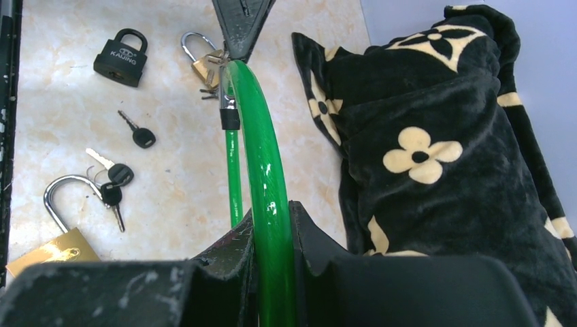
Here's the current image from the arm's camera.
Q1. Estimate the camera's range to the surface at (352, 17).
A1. 77.7 cm

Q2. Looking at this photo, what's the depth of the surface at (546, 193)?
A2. 49.8 cm

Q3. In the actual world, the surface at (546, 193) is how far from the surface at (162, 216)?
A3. 62.1 cm

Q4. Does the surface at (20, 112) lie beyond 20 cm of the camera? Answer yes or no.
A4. yes

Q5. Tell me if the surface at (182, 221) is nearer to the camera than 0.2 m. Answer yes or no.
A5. no

